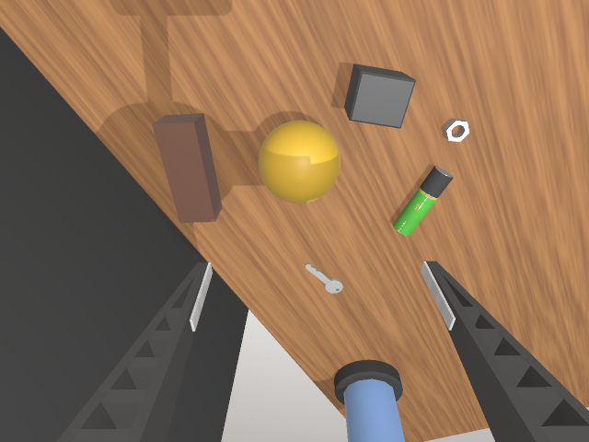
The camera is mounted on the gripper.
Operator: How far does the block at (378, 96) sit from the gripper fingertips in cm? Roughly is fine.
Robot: roughly 14 cm
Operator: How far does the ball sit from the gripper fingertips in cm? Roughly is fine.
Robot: roughly 10 cm
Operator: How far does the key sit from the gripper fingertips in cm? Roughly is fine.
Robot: roughly 22 cm
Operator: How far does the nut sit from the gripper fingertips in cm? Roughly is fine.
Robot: roughly 20 cm
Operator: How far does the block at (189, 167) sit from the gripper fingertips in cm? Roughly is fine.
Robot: roughly 17 cm
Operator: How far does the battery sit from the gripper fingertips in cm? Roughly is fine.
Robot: roughly 18 cm
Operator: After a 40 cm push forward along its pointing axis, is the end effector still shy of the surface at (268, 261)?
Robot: no
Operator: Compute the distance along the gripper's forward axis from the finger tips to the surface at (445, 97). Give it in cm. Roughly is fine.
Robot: roughly 16 cm
